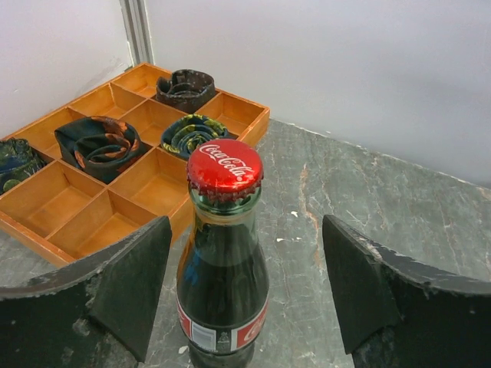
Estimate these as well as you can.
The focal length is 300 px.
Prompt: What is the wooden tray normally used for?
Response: Storing and sorting small items

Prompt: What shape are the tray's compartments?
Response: Rectangular

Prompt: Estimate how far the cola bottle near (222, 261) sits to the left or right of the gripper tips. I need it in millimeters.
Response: 10 millimeters left

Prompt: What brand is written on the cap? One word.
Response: Coca-Cola

